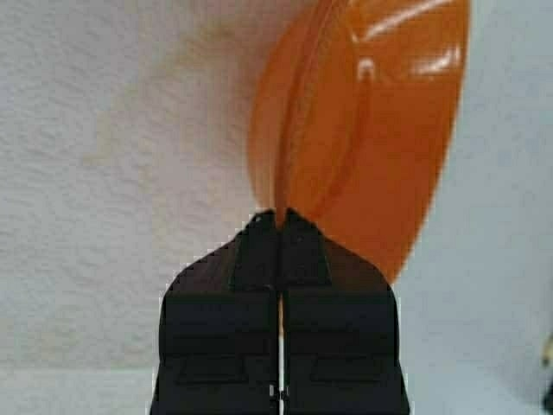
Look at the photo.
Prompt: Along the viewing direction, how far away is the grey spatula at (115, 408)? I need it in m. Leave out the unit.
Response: Not in the image.

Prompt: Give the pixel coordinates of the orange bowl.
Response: (380, 130)

